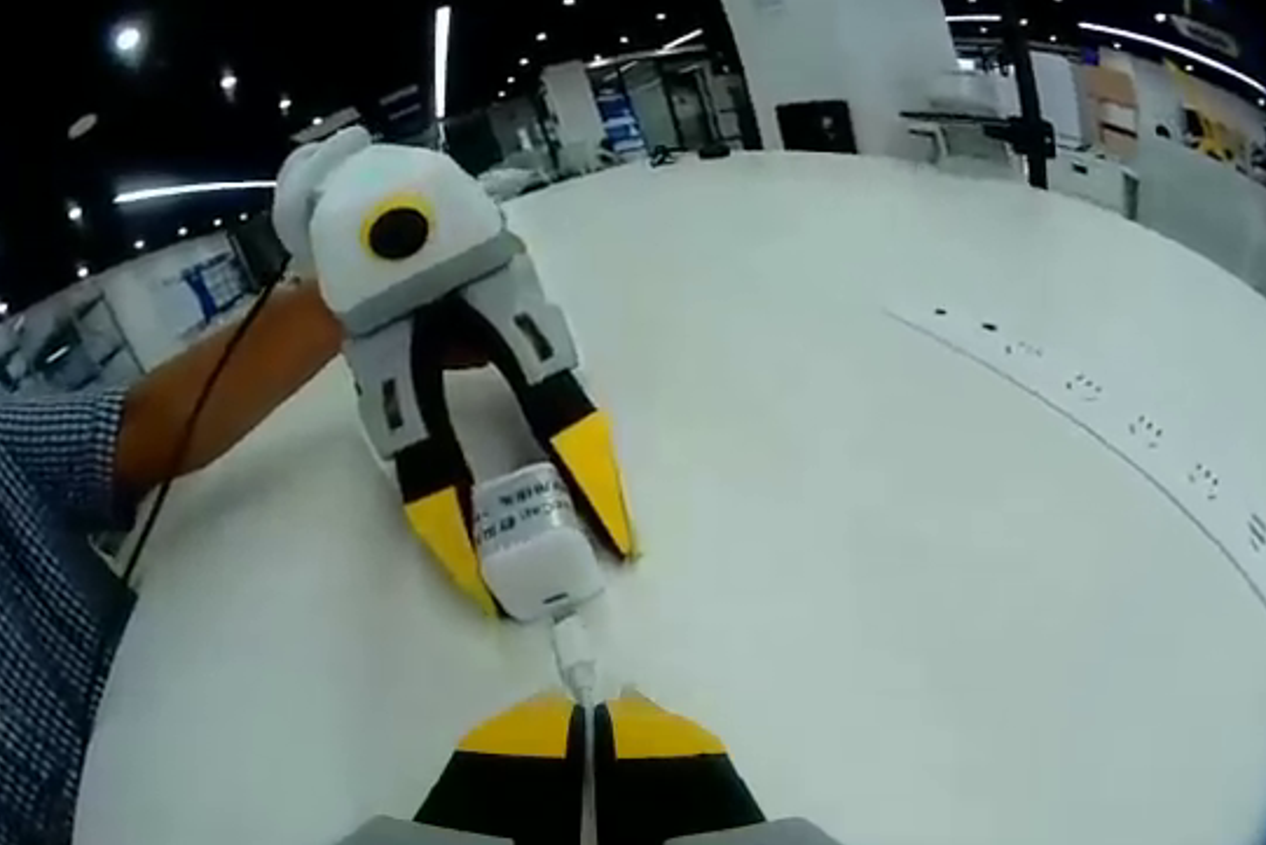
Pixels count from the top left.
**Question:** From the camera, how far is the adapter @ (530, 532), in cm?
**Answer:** about 14.2 cm

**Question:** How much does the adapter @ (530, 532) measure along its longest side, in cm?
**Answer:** about 4.7 cm

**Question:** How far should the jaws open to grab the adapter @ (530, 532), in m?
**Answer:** about 0.033 m

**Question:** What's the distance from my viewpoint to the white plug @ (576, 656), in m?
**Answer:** about 0.136 m

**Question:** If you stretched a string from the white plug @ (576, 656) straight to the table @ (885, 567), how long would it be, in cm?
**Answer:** about 9.8 cm

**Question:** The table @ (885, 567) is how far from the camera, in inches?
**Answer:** about 5.2 in

